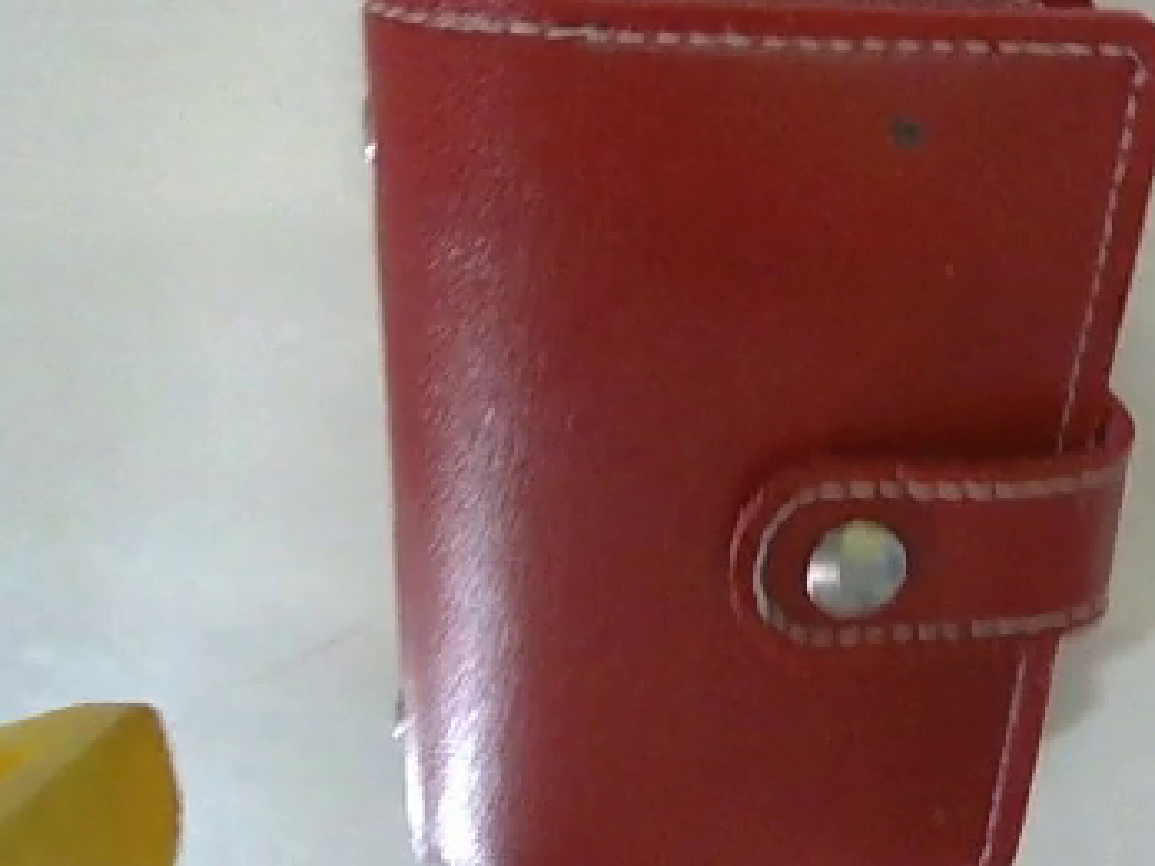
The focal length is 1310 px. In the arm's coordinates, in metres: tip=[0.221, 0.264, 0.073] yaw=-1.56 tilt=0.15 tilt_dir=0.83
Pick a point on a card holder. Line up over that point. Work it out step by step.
Card holder: pixel (758, 243)
Going straight down, the gripper lands at: (729, 542)
Offset right in the picture ≈ 0.001 m
Offset up in the picture ≈ 0.029 m
Picture right, in the arm's axes = (cos(yaw), sin(yaw)) = (cos(-1.56), sin(-1.56)) = (0.011, -1.000)
Picture up, in the arm's axes = (-sin(yaw), cos(yaw)) = (1.000, 0.011)
Move = offset right * picture right + offset up * picture up = 0.001 * (0.011, -1.000) + 0.029 * (1.000, 0.011) = (0.029, -0.001) m
New position = tip + move = (0.221, 0.264) + (0.029, -0.001) = (0.250, 0.263) m
Length of the move = sqrt(0.029^2 + (-0.001)^2) = 0.029 m
Lined up before moving (within 0.02 m)? 0.029 >= 0.02, so no
